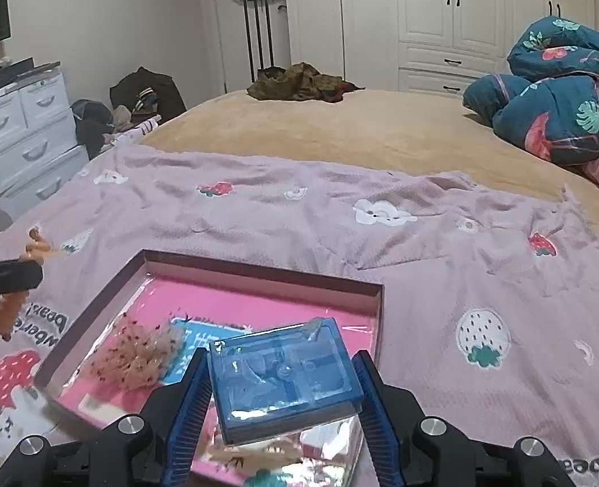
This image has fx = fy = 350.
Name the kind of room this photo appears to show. A bedroom
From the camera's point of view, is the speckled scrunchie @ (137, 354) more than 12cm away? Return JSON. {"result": true}
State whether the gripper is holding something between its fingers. Yes, the gripper is holding a see-through blue object.
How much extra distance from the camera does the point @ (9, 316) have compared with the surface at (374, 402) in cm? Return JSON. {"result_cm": 7.6}
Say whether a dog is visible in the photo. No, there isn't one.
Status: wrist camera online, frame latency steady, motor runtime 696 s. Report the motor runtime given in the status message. 696 s
